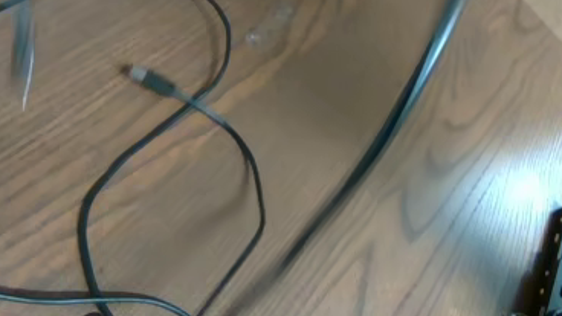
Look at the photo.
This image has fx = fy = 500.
Determine the additional camera distance of the spot at pixel (148, 52) over the spot at pixel (45, 106). Measure in centimetres. Roughly is fine.
=> Looks like 6 cm.
Determine the additional camera distance of the spot at pixel (420, 95) over the spot at pixel (144, 45). Measure in centimetres. Roughly is fine.
=> Looks like 16 cm.
Determine the additional camera distance of the spot at pixel (333, 31) over the spot at pixel (213, 168). Measure in centimetres. Roughly is fine.
=> Looks like 15 cm.
How far do you reckon the spot at pixel (144, 45) is from the spot at pixel (420, 95), in centimetres? Roughly is fine.
=> Straight line: 33 cm.
Are the camera and the spot at pixel (324, 299) separated by more than 60 cm?
=> No.
